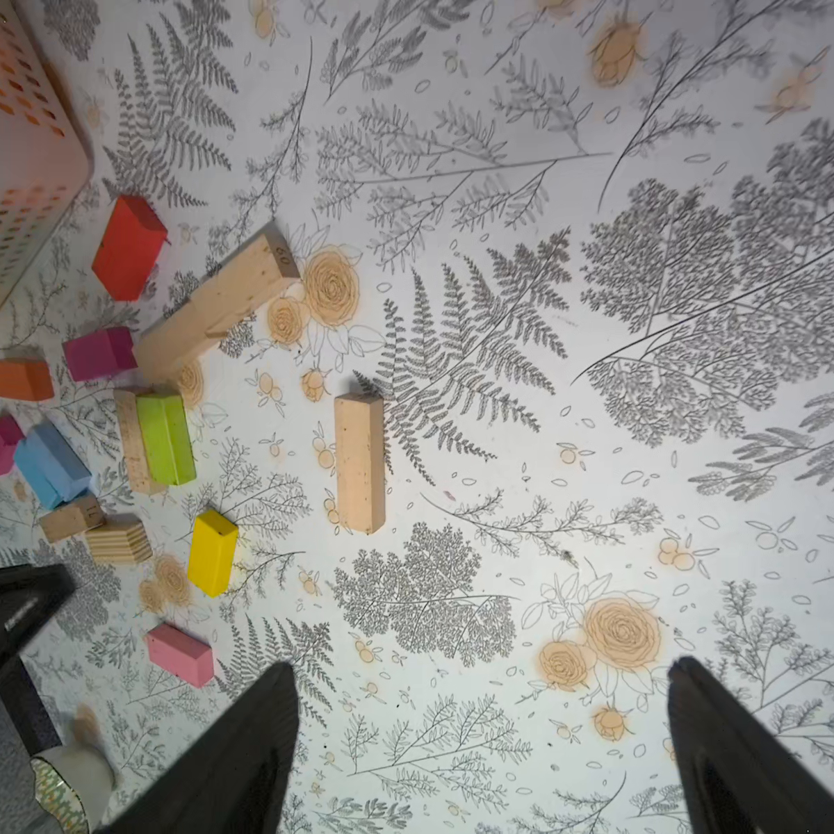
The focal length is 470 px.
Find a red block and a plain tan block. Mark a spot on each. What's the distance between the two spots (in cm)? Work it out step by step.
Red block: pixel (135, 233), depth: about 29.9 cm
Plain tan block: pixel (357, 409), depth: about 26.3 cm
Difference across the image: about 18.6 cm
Depth difference = 29.9 - 26.3 = 3.6 cm
Total distance = sqrt(difference across the image^2 + depth difference^2) = sqrt(18.6^2 + 3.6^2) = 18.9 cm
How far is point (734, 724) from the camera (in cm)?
7.6
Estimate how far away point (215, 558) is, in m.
0.344
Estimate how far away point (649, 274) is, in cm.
20.4
